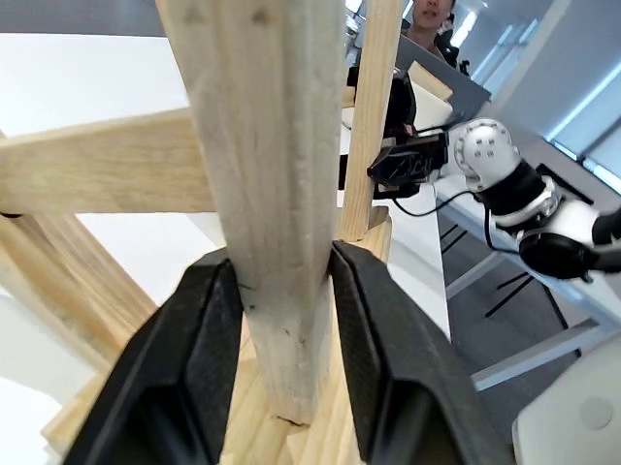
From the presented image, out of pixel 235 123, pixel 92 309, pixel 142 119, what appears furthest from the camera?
pixel 92 309

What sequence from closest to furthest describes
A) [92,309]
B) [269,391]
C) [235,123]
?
1. [235,123]
2. [269,391]
3. [92,309]

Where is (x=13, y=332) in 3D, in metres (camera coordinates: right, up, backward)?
(-0.170, -0.050, -0.166)

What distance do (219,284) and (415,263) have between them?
40.5cm

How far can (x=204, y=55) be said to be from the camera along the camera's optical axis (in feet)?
0.181

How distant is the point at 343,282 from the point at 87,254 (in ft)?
0.515

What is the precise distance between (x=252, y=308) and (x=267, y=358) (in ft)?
0.091

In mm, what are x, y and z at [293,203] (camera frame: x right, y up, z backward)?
(-4, 10, -67)

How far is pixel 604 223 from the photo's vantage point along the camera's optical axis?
1.033 feet

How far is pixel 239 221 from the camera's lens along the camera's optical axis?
72mm

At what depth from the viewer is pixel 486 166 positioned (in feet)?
1.088

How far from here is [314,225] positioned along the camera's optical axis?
0.073m

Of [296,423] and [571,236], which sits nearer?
[296,423]

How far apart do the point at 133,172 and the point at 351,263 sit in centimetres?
7.9

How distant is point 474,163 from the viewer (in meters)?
0.335

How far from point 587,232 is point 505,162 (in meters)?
0.118

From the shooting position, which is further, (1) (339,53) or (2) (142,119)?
(2) (142,119)

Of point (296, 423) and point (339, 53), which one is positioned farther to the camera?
point (296, 423)

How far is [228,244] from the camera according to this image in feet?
0.250

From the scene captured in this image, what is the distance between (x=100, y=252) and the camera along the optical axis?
0.169m

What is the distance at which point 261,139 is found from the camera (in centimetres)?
6.0

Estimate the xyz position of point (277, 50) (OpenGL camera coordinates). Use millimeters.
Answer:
(-6, 35, -53)

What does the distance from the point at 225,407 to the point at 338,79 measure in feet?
0.267
